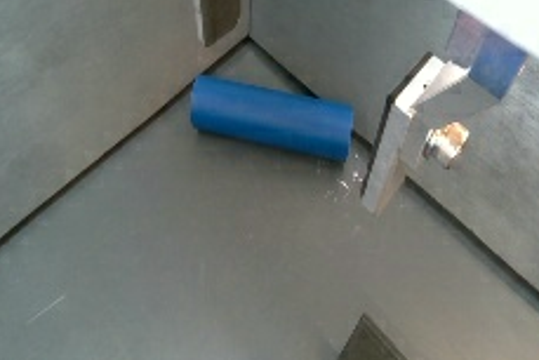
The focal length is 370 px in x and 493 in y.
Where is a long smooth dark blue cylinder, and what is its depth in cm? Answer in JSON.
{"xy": [264, 116], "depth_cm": 33.6}
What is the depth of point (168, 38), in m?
0.378
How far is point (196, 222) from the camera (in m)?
0.325
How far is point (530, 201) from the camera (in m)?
0.288
